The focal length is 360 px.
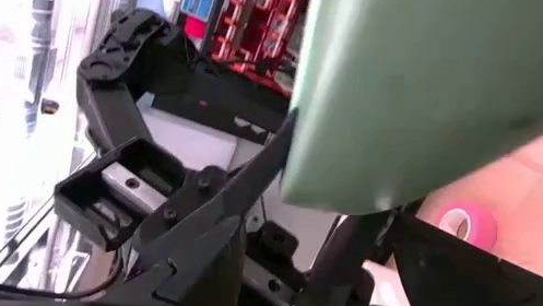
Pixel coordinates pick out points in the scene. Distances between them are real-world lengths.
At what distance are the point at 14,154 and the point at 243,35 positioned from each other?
9.559ft

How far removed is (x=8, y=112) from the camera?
3431mm

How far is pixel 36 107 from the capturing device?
363.8cm

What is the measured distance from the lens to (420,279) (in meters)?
0.09

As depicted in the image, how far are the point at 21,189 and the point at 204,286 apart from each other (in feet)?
14.54

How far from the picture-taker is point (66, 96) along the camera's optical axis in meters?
3.88

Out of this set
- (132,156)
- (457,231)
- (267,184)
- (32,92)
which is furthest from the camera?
(32,92)

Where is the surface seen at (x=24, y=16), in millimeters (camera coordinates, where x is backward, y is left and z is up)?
(-3275, 2211, 1215)

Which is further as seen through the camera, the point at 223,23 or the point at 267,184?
the point at 223,23

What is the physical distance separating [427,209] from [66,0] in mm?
4045

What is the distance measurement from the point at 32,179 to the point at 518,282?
4.49 m

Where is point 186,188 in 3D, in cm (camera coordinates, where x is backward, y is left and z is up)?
(-15.7, 3.7, -1.6)

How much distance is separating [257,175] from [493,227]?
320 millimetres

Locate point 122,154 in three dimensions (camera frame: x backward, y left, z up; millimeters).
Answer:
(-179, 74, -1)

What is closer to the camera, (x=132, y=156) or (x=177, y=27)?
(x=132, y=156)

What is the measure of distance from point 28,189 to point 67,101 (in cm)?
101.1

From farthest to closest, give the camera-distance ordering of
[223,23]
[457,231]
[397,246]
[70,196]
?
[223,23]
[457,231]
[70,196]
[397,246]

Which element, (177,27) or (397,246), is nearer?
(397,246)

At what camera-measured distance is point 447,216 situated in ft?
1.23

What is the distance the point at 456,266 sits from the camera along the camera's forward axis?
0.07 meters

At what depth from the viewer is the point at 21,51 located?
3364 millimetres

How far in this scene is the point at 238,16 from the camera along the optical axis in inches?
77.36

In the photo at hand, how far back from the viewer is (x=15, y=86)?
3.42 m
